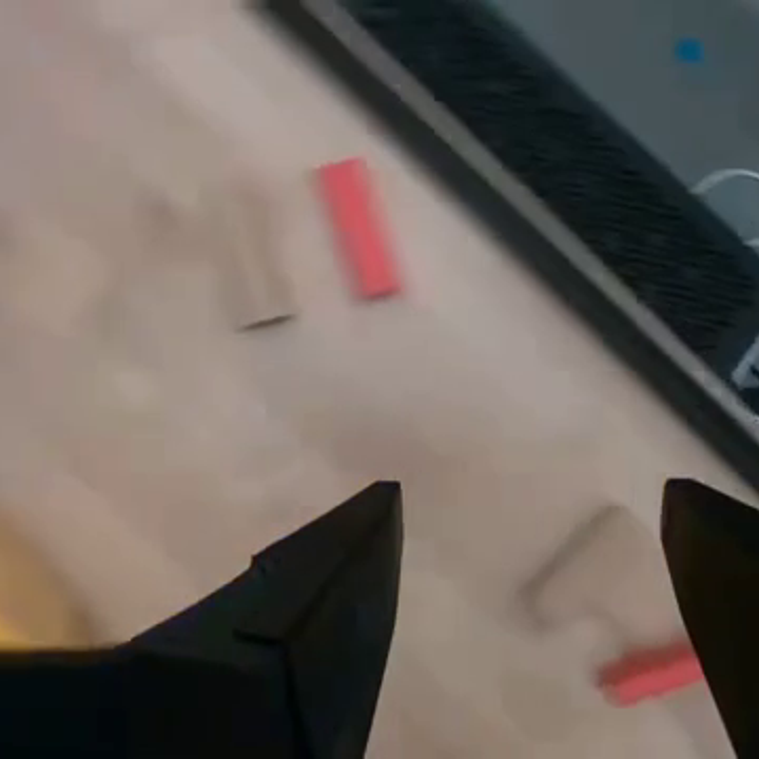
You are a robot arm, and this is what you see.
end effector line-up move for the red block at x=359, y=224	left by 71 millimeters / up by 7 millimeters
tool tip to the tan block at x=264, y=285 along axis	258 millimeters
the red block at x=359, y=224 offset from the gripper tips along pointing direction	276 millimeters
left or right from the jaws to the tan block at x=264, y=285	left
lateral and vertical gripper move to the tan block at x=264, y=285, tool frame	left by 120 millimeters / down by 23 millimeters
